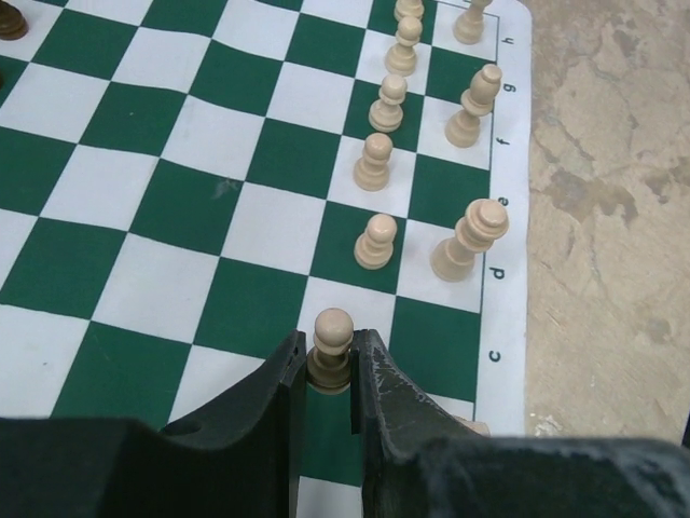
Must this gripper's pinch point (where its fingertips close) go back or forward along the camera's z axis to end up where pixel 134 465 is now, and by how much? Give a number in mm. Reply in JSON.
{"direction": "back", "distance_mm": 115}

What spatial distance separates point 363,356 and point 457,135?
143 mm

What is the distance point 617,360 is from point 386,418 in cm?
15.9

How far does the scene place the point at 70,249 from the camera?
183 mm

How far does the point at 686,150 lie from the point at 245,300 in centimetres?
24.9

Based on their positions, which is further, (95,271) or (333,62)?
(333,62)

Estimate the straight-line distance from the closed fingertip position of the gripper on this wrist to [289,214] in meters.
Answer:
0.07

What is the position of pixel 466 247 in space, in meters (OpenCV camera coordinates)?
(0.045, -0.004, 0.171)

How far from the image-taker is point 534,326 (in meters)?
0.20

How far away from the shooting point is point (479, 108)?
0.672 feet

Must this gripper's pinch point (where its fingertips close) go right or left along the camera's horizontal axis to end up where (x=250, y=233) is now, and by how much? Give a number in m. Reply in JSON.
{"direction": "left", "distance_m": 0.037}

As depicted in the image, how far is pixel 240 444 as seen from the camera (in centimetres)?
4.0

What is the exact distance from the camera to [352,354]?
0.12 metres

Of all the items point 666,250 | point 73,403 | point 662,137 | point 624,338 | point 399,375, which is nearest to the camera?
point 399,375

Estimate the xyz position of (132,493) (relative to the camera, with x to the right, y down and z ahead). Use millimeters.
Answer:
(-14, 16, 32)

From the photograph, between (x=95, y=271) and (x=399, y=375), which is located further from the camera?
(x=95, y=271)

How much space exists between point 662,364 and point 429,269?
0.362 feet

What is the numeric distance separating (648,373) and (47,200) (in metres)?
0.26

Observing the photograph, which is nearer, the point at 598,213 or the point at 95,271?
the point at 95,271

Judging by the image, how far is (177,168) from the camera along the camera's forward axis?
20.3 cm

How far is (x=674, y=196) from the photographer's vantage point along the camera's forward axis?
0.23 m

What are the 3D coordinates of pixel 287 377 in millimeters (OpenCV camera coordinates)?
(-13, 27, 104)

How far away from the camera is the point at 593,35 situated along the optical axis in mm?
276

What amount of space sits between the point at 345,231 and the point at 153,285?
3.15 inches

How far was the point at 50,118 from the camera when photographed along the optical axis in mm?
206

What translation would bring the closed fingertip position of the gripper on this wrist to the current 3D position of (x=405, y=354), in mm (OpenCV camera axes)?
(27, 11, 34)

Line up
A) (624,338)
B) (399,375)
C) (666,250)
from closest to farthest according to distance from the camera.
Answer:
(399,375) → (624,338) → (666,250)
